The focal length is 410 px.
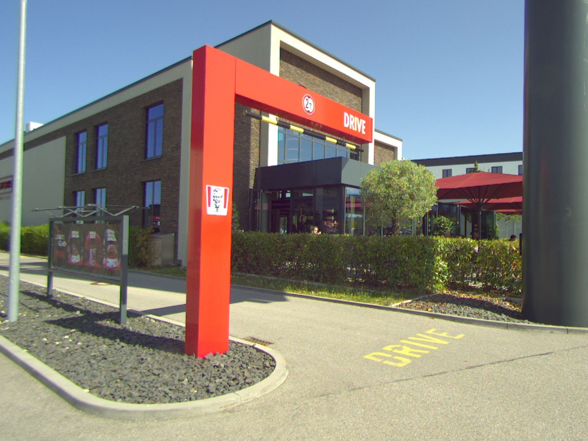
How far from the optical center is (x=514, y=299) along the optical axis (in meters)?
8.38

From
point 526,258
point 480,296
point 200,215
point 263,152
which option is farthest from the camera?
point 263,152

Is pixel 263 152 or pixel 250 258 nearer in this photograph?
pixel 250 258

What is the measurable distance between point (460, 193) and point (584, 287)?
9058 mm

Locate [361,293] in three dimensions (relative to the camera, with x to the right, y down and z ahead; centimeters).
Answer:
(140, 144, 840)

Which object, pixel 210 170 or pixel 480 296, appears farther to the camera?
pixel 480 296

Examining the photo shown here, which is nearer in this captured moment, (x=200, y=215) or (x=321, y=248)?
(x=200, y=215)

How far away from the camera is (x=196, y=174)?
4446 millimetres

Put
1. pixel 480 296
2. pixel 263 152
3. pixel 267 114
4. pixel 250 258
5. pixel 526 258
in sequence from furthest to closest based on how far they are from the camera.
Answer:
pixel 263 152 → pixel 250 258 → pixel 480 296 → pixel 526 258 → pixel 267 114

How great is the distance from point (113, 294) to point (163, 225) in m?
6.75

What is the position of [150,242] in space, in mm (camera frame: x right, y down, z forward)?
(-5034, 743, 14788)

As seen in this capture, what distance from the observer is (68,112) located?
22.0m

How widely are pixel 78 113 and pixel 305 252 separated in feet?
53.5

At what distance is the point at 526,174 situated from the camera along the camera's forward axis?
7.03m

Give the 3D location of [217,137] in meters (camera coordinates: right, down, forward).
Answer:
(-0.83, -0.88, 4.55)

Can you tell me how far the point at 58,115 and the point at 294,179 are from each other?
15358mm

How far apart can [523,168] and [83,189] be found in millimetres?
19379

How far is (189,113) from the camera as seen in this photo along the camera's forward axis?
4.48 meters

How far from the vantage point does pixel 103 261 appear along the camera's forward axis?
22.2 ft

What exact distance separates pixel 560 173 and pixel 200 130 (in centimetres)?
588

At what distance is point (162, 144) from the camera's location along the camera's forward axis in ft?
50.7

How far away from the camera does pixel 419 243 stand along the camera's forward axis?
340 inches

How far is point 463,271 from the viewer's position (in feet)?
30.8
